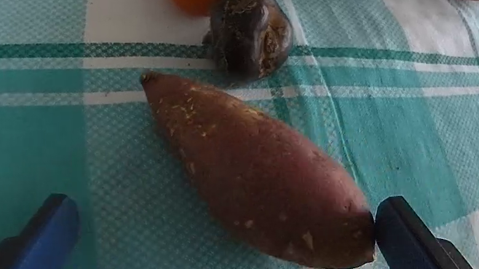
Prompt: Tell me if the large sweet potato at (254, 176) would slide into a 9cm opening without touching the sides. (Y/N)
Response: Y

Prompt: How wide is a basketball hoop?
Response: A standard basketball hoop is about 46 cm (18 inches) across on the inside.

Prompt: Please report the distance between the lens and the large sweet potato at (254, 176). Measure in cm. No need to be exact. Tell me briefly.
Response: Estimated at 11cm.

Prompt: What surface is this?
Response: A green and white checked cloth

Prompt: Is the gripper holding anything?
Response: Nothing clearly gripped; fingers look open

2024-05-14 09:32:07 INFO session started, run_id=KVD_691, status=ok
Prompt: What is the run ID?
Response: The run ID is KVD_691.

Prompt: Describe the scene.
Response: A reddish-brown sweet potato lies diagonally on a green and white checked cloth, with a dark, wrinkled, roundish item behind it. Part of something orange shows at the top edge. Two dark gripper fingers are visible at the lower left and lower right.

